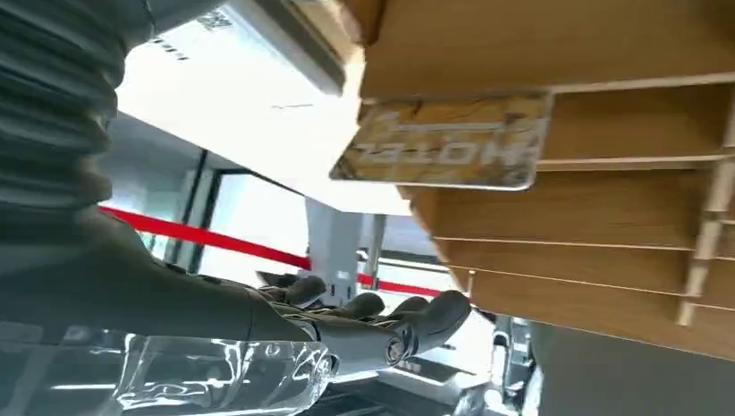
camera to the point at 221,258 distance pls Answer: roughly 137 inches
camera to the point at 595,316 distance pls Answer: roughly 7 inches
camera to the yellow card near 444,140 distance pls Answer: roughly 4 inches
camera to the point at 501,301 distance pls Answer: roughly 8 inches
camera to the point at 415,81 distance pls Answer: roughly 5 inches
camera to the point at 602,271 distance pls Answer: roughly 6 inches
